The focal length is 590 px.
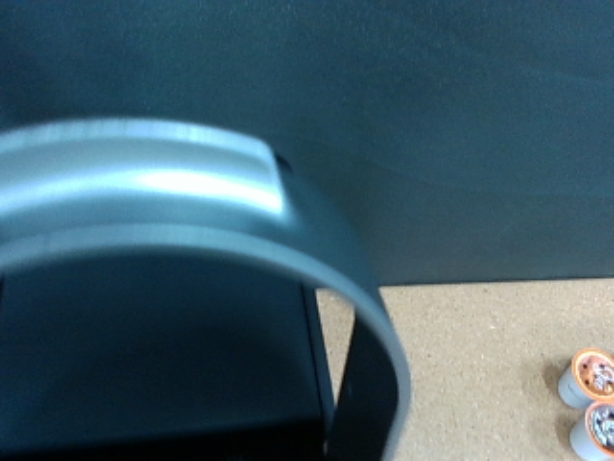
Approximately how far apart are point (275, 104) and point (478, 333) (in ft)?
1.084

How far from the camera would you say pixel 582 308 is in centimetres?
62.8

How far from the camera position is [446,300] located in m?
0.604

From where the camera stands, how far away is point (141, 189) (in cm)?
9.8

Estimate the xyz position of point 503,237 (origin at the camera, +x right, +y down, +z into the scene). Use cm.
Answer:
(16.5, 0.6, 52.0)

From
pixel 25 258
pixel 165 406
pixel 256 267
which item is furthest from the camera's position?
pixel 256 267

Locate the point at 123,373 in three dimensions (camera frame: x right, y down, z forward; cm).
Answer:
(-6.5, 4.9, 20.0)

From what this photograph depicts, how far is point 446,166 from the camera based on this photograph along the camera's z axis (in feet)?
1.382

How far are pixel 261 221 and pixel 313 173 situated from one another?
1.164ft

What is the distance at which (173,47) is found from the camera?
1.098ft

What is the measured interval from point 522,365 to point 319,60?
0.377 meters

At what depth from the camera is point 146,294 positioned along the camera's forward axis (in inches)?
8.64

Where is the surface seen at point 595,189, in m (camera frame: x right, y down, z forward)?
(0.214, -0.031, 0.454)

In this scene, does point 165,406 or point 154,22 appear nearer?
point 165,406

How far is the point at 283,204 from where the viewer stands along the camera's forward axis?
10.9cm

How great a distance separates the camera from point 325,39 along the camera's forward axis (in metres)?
0.346

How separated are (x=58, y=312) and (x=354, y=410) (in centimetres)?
11.2

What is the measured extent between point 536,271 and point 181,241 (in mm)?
577

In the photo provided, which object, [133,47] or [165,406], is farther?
[133,47]

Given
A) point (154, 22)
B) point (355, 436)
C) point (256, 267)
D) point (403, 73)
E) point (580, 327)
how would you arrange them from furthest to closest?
point (580, 327), point (403, 73), point (154, 22), point (256, 267), point (355, 436)

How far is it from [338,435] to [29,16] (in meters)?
0.261

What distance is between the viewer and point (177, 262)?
0.754 feet
